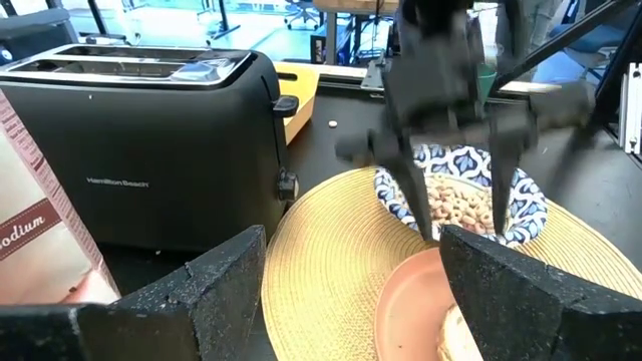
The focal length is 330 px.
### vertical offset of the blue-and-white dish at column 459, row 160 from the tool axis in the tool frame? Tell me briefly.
It's 6.3 centimeters down.

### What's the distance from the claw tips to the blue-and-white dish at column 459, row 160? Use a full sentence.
Right now, the blue-and-white dish at column 459, row 160 is 36.6 centimeters from the gripper tips.

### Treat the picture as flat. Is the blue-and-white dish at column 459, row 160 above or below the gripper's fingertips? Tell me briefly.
The blue-and-white dish at column 459, row 160 appears above the gripper's fingertips in the picture.

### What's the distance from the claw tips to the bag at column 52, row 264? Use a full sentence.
Right now, the bag at column 52, row 264 is 20.5 centimeters from the gripper tips.

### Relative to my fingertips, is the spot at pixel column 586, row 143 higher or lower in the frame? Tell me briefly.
The spot at pixel column 586, row 143 is higher in the frame.

